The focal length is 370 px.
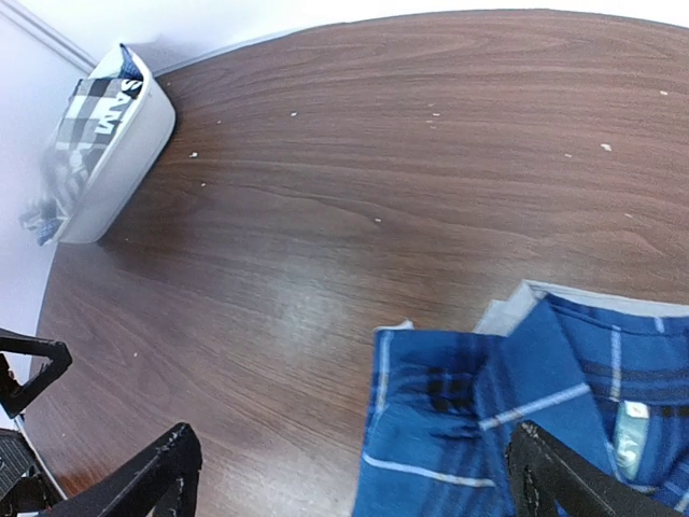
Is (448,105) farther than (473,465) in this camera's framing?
Yes

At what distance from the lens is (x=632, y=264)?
0.608 ft

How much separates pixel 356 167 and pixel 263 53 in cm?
24.3

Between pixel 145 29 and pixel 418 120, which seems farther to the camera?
pixel 145 29

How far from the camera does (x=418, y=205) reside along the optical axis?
260 millimetres

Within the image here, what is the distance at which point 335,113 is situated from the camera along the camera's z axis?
1.044 feet

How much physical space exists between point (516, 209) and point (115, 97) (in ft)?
1.706

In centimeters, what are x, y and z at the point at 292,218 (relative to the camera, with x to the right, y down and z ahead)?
(-4.8, -3.2, 30.2)

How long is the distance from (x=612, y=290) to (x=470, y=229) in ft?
0.342

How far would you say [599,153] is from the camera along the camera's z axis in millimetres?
212

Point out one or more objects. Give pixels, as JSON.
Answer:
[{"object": "basket", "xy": [108, 140]}]

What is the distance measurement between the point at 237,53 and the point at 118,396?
18.12 inches

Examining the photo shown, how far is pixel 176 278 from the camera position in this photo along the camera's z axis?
344 millimetres

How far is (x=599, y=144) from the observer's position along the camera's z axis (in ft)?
0.700

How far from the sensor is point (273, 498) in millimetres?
236

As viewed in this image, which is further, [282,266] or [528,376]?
[282,266]

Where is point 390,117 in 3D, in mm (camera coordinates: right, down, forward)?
(34, -117, 292)

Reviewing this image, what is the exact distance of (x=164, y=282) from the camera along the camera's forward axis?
35.1cm
